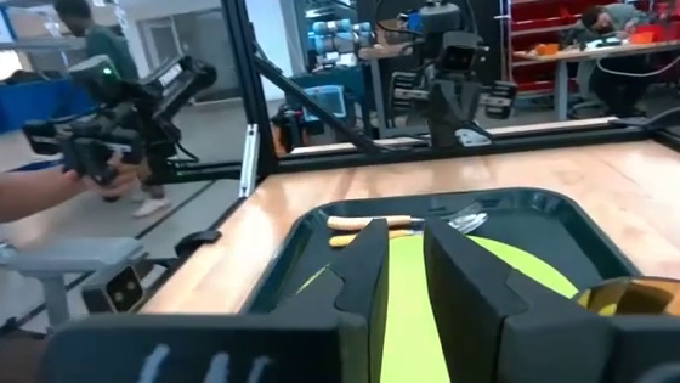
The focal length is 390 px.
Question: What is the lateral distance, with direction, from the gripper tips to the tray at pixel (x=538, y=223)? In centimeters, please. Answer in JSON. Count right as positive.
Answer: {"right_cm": 19.1}

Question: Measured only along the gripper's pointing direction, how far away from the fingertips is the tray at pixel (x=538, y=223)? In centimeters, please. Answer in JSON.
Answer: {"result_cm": 31.0}

